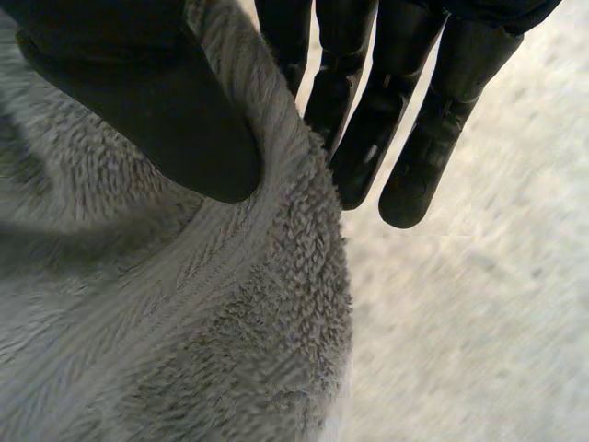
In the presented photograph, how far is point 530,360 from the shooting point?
0.490 metres

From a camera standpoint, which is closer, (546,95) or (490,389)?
(490,389)

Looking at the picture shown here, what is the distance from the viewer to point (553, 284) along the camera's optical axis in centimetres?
51.3

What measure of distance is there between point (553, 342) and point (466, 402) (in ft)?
0.481

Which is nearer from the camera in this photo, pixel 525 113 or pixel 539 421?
pixel 539 421

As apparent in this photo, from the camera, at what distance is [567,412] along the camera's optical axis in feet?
1.526

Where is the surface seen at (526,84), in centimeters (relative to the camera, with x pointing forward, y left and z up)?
(60.8, -39.9, 22.6)

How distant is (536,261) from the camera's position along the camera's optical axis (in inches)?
20.71

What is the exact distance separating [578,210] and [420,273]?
25.2cm

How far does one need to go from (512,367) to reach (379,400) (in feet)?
0.609

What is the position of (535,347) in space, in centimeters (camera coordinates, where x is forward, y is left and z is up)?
(49.4, -33.5, -17.8)

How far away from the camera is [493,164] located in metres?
0.580

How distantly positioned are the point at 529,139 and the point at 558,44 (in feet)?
0.626

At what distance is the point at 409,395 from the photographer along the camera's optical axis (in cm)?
50.3

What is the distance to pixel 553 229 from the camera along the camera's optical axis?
535mm

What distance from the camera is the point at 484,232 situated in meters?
0.551
